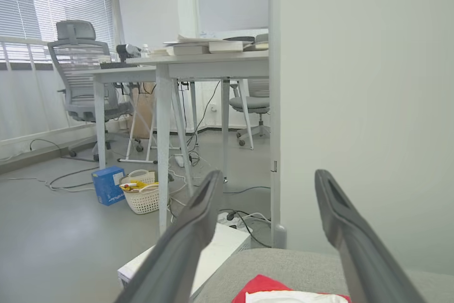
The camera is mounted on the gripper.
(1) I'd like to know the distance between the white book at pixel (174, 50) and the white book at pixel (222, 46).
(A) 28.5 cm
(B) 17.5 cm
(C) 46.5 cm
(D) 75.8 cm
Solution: (B) 17.5 cm
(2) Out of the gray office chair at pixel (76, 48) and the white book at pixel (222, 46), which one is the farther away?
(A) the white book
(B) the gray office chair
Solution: (B) the gray office chair
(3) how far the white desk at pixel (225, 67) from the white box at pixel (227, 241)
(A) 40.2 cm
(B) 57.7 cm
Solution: (B) 57.7 cm
